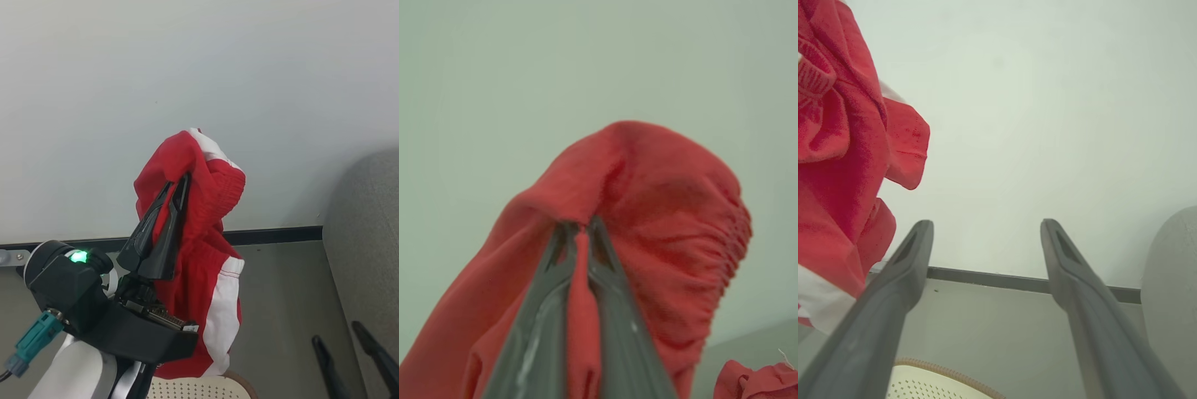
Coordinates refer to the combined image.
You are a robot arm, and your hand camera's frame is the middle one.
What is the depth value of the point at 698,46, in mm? 753 millimetres
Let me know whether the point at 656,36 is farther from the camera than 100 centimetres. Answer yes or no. no
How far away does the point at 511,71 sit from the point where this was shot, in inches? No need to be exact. 21 inches
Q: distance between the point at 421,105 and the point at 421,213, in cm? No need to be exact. 17 centimetres
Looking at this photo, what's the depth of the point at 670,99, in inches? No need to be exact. 29 inches
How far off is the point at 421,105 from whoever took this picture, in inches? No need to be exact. 19 inches
